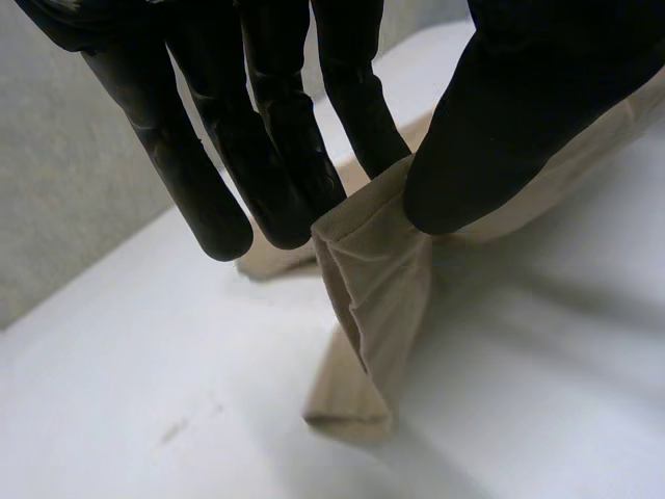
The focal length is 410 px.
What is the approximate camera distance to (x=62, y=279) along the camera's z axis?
0.794 m

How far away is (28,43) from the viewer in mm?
666

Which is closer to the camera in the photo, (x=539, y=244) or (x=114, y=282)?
(x=539, y=244)

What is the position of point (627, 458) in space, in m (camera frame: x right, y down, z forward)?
(0.156, 0.110, 0.215)

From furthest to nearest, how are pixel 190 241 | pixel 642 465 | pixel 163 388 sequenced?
pixel 190 241 > pixel 163 388 > pixel 642 465

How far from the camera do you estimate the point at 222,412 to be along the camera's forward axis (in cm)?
36.6

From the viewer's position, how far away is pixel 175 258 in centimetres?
66.1

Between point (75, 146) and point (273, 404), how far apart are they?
2.177 feet

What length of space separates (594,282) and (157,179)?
2.595 feet

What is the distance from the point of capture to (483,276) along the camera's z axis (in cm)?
34.9

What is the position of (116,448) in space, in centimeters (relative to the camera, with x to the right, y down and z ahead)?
(-20.9, 18.9, 39.0)

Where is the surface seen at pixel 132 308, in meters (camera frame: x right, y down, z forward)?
(-0.294, 0.081, 0.594)

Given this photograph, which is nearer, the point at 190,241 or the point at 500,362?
the point at 500,362

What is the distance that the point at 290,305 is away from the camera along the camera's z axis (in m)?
0.439

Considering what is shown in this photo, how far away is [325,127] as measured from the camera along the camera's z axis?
80.7 centimetres

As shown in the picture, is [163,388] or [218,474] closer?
[218,474]

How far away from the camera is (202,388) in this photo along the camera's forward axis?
40.1cm

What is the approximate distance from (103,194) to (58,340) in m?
0.298

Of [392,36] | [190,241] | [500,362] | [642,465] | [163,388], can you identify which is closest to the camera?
[642,465]

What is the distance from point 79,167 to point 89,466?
57.1 centimetres

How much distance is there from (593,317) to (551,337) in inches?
1.24

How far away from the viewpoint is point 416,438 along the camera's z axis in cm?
27.3

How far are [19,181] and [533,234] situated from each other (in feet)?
2.687
